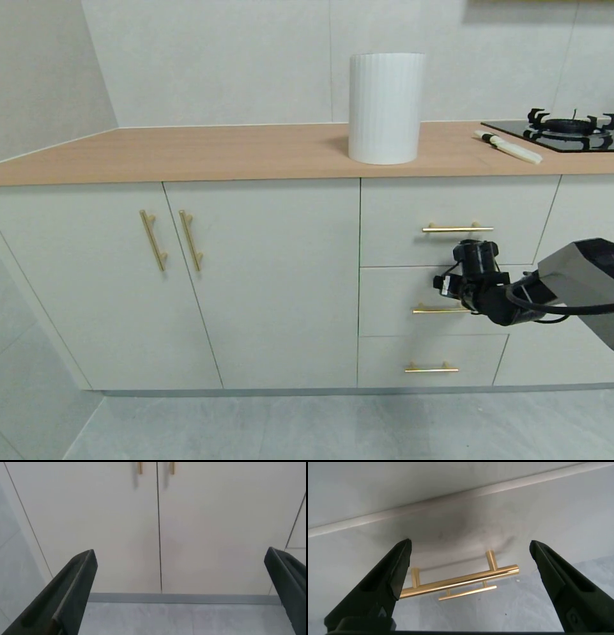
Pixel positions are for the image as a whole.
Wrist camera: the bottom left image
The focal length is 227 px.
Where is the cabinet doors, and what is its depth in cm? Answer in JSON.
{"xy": [155, 507], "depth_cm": 67.8}
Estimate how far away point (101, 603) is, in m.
1.04
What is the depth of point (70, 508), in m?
0.69
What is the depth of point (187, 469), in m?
0.60
